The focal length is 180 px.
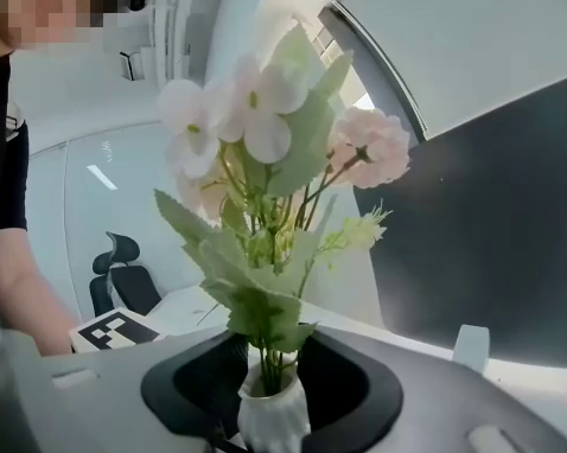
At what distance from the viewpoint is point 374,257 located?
0.756 feet

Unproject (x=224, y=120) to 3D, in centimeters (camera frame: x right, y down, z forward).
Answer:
(-2.7, -5.1, 7.6)

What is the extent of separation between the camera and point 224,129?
0.08 meters

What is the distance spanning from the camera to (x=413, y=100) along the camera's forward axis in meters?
0.31

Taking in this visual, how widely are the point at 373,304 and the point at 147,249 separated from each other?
5.215 ft

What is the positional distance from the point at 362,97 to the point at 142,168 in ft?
5.70

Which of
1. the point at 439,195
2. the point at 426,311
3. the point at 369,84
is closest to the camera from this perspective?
the point at 439,195

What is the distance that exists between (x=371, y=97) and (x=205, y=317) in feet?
2.83

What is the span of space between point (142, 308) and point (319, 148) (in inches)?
41.76

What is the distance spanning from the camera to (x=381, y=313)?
0.23 metres

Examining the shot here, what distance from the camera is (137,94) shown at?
1339 millimetres

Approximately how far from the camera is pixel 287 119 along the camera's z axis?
0.252 ft

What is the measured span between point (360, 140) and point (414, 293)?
0.20 metres

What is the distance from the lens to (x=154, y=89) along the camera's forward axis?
1.45 m

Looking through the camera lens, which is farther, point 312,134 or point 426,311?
point 426,311

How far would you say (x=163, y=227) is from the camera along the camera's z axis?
4.354 feet

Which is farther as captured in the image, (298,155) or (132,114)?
(132,114)

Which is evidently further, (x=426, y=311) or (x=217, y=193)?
(x=426, y=311)

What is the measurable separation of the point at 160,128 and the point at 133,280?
1492 millimetres

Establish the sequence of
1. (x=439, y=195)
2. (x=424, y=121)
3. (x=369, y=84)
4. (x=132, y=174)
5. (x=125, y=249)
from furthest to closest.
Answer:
(x=132, y=174)
(x=125, y=249)
(x=369, y=84)
(x=424, y=121)
(x=439, y=195)

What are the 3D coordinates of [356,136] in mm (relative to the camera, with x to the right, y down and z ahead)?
(39, -48, 87)

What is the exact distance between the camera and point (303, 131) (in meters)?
0.08

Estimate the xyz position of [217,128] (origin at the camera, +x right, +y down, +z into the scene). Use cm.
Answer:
(-3.1, -4.8, 7.8)
